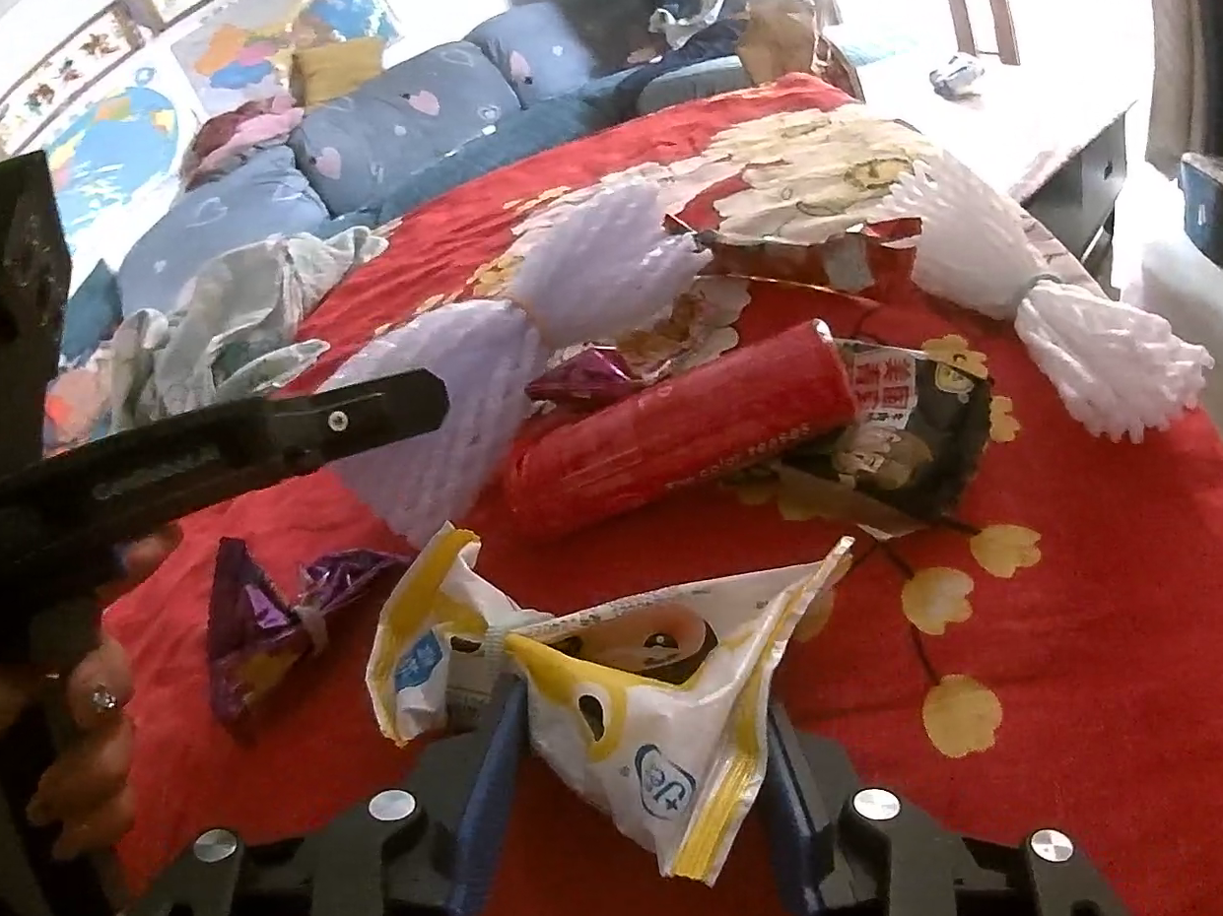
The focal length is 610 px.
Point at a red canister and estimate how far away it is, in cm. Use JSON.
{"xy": [760, 399], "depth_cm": 14.6}
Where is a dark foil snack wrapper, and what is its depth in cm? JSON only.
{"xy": [261, 634], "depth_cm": 17.7}
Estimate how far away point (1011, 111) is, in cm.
69.1
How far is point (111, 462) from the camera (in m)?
0.089
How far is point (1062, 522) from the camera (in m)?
0.117
